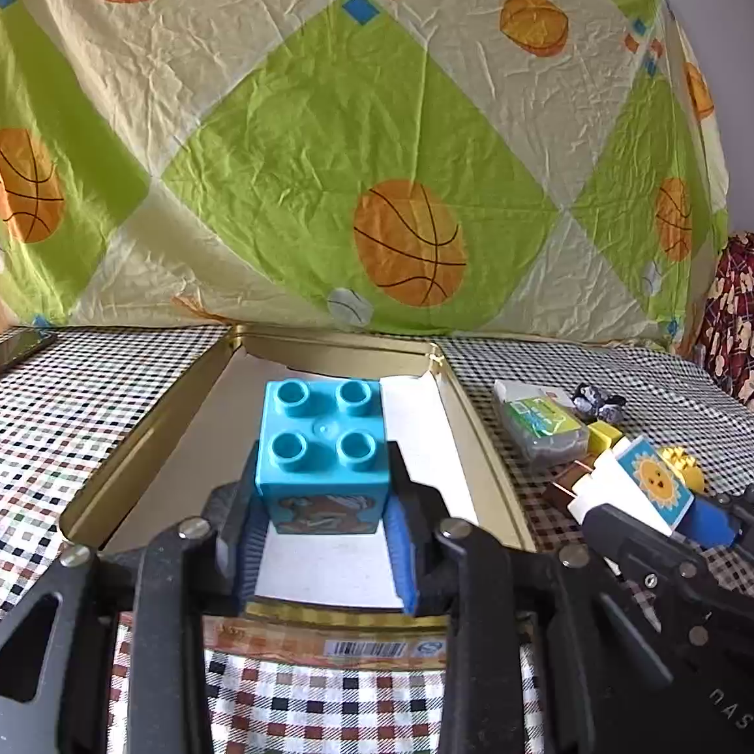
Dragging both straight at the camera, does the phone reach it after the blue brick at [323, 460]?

yes

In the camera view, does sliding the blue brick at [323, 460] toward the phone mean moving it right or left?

left

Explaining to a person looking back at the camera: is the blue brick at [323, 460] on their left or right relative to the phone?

left

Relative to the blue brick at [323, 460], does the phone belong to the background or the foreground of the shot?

the background

